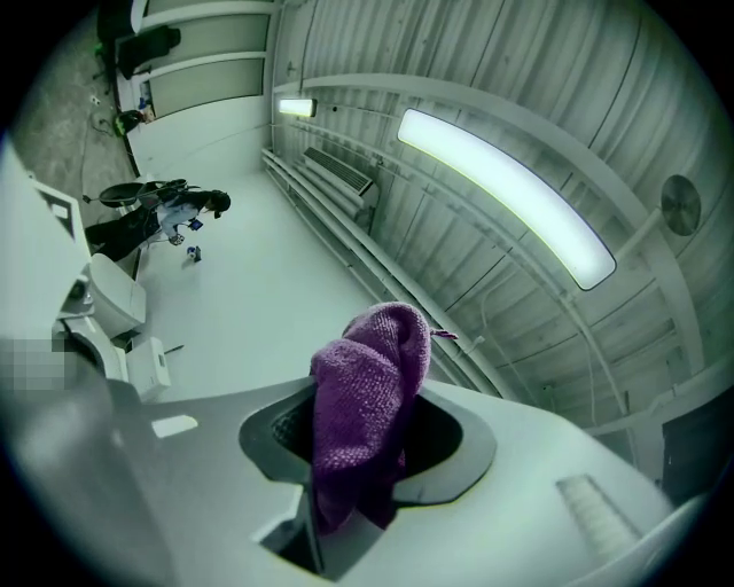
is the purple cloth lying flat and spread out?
No, it's bunched up and sticking out of a dark opening.
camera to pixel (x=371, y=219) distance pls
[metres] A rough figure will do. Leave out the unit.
1.8
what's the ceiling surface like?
It has a ribbed, corrugated look with long parallel lines.
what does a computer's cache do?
It keeps recently or often used data close by so it can be accessed faster.
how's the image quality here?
Strong fisheye distortion, greenish tint, dark corners.
